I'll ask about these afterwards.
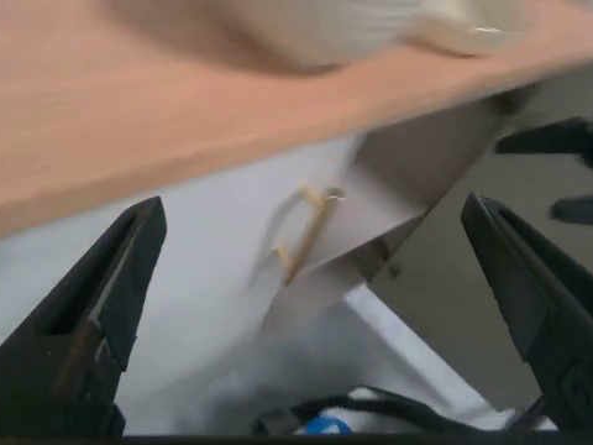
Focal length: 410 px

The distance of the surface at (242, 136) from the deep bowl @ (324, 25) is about 0.08 m.
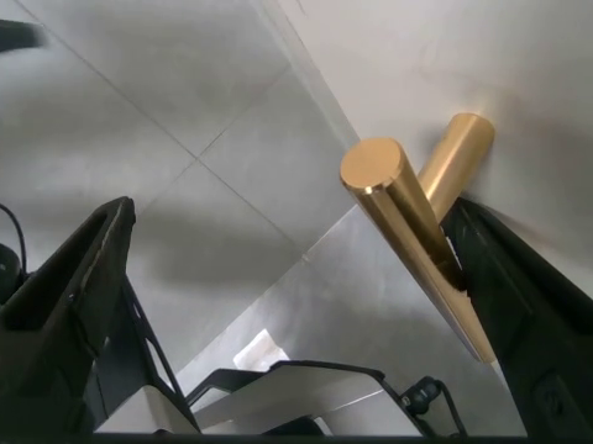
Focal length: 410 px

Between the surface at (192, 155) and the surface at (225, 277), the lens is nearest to the surface at (192, 155).
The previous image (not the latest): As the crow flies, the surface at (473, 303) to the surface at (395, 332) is 0.32 m.
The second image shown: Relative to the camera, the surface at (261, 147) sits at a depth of 0.67 m.
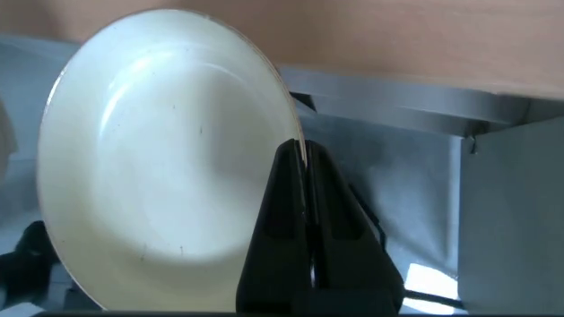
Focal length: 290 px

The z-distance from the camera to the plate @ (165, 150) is 0.16 m.
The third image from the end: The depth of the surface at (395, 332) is 1.06 m.
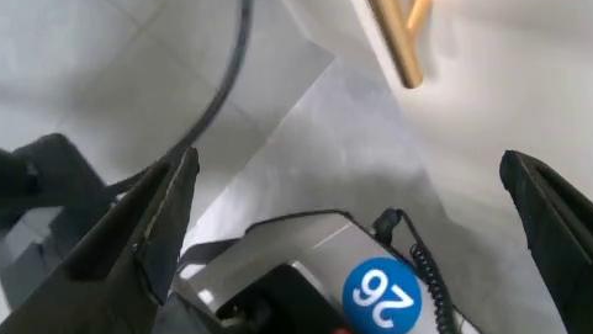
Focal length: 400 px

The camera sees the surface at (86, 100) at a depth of 0.65 m.
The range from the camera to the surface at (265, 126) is 0.90 m.
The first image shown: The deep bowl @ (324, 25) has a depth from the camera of 0.21 m.
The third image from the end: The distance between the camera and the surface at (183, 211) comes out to 0.67 m.
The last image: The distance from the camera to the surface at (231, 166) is 0.92 m.
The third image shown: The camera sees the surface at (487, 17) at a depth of 0.14 m.
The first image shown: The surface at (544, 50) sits 0.41 m from the camera.
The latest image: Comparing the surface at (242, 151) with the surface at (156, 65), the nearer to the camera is the surface at (156, 65).
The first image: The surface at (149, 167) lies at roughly 0.16 m from the camera.
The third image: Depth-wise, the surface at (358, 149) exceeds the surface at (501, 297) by 0.45 m.
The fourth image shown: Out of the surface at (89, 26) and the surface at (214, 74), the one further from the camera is the surface at (214, 74).
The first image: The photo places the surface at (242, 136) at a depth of 0.18 m.
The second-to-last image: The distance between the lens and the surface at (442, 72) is 0.14 m.
